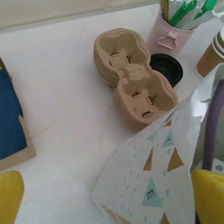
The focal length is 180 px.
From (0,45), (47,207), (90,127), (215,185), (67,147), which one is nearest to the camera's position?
(215,185)

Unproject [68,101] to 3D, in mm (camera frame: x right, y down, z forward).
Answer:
(-94, -23, 393)

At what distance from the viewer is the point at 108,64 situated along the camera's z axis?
0.35m

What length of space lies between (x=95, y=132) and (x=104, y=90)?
0.340ft

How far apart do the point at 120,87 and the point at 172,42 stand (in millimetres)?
179

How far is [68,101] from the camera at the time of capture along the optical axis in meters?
0.39

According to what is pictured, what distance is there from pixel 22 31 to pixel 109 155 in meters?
0.38

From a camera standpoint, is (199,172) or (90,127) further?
(90,127)

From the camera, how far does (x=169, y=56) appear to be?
0.44m

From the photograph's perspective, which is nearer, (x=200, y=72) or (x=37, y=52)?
(x=37, y=52)

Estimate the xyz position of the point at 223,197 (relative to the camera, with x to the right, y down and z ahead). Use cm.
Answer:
(4.2, 3.3, 7.1)

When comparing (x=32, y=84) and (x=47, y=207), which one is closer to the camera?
(x=47, y=207)

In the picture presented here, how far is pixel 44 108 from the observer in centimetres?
37.7

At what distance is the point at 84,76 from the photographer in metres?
0.43

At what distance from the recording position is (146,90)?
0.39 metres

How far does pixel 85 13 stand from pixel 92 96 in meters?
0.30

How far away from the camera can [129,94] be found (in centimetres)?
37.3

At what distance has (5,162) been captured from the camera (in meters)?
0.28

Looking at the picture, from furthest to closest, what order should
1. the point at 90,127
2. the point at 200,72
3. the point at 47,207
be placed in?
the point at 200,72 → the point at 90,127 → the point at 47,207

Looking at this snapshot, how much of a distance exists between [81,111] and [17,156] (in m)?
0.15

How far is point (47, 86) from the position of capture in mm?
401

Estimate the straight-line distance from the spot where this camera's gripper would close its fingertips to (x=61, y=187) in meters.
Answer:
0.26

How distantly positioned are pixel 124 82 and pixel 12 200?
0.957 feet

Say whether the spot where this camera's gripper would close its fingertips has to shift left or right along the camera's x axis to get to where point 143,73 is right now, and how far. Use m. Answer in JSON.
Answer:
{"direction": "right", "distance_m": 0.063}

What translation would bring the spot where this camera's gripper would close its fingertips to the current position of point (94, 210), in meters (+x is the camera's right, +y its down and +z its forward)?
(-0.026, 0.134, 0.217)

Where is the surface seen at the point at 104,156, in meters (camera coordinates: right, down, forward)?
(-0.015, 0.086, 0.355)

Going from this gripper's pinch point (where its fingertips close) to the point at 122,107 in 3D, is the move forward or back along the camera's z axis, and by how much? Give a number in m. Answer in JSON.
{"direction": "forward", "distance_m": 0.235}
